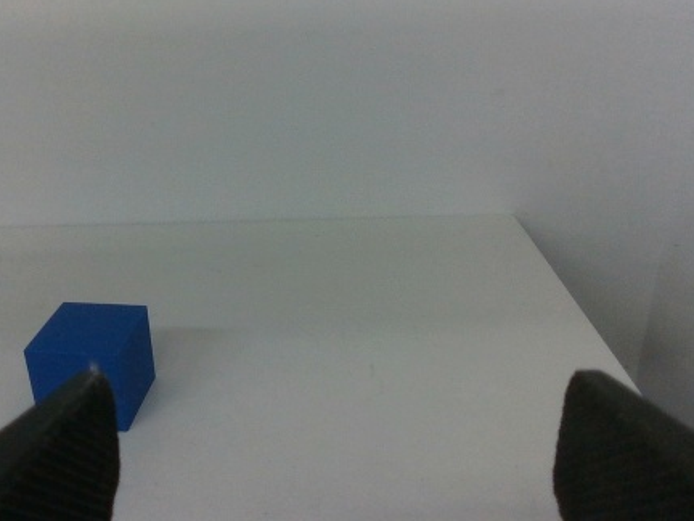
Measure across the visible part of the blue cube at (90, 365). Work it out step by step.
Actual span ≈ 7.0 cm
Edges: (27, 363), (152, 368)
Span in the image = sqrt((152 - 27)^2 + (368 - 363)^2) = 125 px
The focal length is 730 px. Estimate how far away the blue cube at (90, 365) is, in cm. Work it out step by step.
Depth = focal length * actual span / span in the image = 730 * 7.0 / 125 = 40.9 cm
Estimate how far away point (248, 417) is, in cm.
40.8
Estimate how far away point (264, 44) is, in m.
0.597
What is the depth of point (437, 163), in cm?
64.8
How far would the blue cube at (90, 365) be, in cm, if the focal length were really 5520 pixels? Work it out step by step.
Depth = focal length * actual span / span in the image = 5520 * 7.0 / 125 = 309.1 cm
